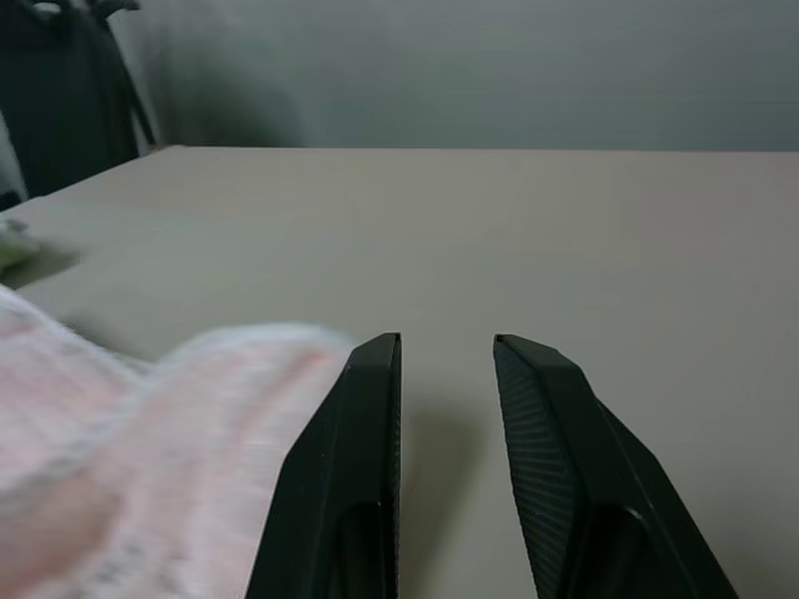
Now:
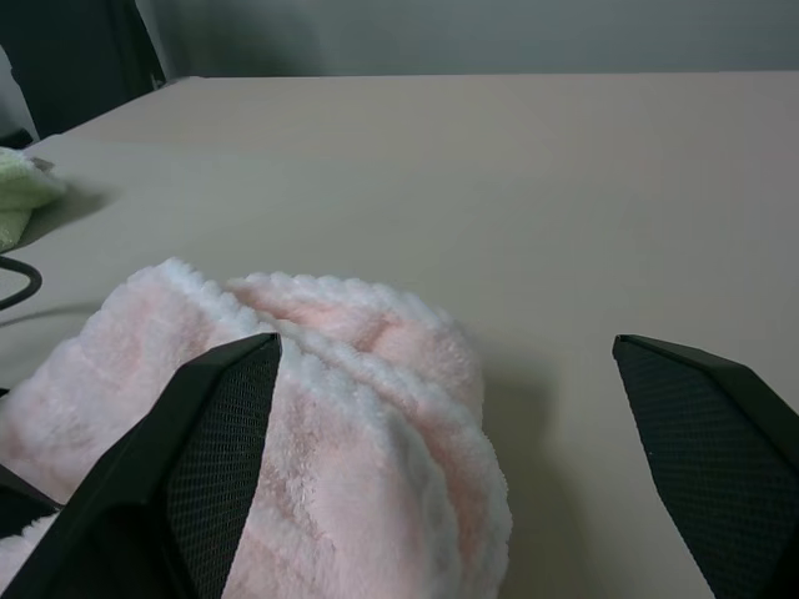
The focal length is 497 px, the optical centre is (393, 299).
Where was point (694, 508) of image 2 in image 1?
on the gripper
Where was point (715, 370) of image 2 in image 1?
on the gripper
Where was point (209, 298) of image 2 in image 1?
moved
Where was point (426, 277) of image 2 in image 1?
hidden
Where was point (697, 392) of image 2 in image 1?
on the gripper
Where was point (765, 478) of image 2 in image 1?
on the gripper
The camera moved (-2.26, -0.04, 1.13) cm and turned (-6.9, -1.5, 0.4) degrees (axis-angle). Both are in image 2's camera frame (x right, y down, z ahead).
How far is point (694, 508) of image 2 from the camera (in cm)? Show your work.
Same point in image 1: it moves with the camera, so can't triangulate
Estimated depth ≈ 7.6 cm
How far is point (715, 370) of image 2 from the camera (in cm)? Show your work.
Same point in image 1: it moves with the camera, so can't triangulate
Estimated depth ≈ 7.5 cm
